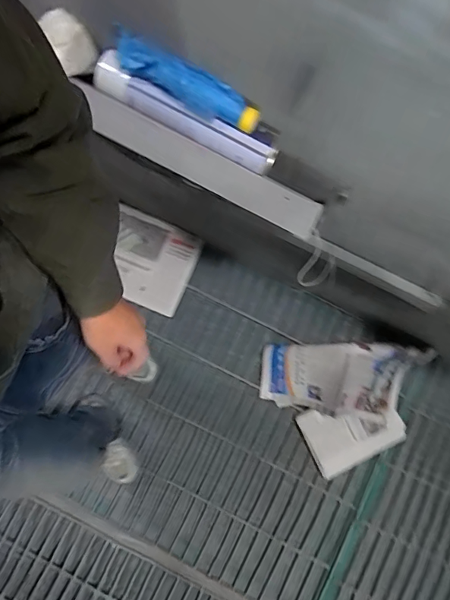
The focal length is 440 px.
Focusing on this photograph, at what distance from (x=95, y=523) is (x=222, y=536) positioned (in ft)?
1.223

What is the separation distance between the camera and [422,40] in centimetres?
41.6

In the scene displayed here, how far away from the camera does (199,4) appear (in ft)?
1.695

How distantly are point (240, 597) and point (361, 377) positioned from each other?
0.720m

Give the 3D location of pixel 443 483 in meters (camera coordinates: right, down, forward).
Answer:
(0.673, 0.564, 1.317)

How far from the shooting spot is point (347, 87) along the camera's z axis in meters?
0.529

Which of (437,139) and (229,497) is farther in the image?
(229,497)

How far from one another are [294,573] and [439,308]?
86.7 cm

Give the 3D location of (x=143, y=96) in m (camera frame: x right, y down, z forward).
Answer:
(-0.119, -0.298, 0.669)

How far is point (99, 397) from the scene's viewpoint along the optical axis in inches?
54.62

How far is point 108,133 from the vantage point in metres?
0.681

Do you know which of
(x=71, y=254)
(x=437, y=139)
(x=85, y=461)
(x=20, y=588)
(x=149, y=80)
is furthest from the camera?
(x=20, y=588)

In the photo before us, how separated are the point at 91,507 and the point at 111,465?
16.1 centimetres

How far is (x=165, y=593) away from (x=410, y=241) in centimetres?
117.8

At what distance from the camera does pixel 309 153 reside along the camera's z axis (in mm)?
684

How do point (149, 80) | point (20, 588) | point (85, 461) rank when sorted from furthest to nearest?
point (20, 588) > point (85, 461) > point (149, 80)

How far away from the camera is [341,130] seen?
0.601 meters

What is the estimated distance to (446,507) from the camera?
1302mm

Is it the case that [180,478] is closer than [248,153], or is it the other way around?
[248,153]

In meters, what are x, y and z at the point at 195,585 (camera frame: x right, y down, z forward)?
(-0.085, 0.828, 1.261)

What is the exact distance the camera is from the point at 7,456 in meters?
0.638

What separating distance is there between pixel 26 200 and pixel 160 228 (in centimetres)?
102.9

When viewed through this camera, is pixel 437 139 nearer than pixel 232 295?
Yes
